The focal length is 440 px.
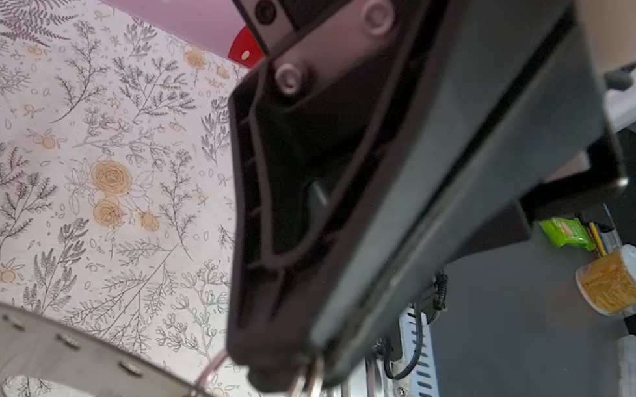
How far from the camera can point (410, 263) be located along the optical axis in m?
0.07

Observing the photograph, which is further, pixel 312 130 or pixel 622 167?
pixel 622 167

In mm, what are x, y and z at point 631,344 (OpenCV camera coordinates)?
(445, 210, 739)

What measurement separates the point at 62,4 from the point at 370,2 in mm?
540

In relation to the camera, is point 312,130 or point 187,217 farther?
point 187,217

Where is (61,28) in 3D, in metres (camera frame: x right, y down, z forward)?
(-0.291, -0.181, 0.479)

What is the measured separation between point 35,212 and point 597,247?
0.84 m

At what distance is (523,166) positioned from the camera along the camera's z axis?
84 mm

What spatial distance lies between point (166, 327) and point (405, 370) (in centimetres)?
23.1

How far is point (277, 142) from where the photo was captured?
10.2cm

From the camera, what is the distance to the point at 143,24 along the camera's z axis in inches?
21.98

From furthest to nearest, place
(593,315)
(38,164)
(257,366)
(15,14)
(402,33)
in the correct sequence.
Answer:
(593,315), (15,14), (38,164), (402,33), (257,366)

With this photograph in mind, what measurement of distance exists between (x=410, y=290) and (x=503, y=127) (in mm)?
31

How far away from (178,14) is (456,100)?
0.62 m

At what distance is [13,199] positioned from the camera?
33.4 centimetres

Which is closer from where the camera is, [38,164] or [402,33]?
[402,33]

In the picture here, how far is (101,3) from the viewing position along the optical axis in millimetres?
537

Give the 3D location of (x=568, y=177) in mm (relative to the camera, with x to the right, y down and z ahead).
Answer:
(61, -3, 132)

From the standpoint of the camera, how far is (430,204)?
69 millimetres

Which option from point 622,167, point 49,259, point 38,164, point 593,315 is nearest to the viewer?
point 622,167

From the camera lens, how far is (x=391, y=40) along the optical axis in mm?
96

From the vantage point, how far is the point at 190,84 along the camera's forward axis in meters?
0.54

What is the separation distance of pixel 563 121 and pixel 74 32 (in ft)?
1.75
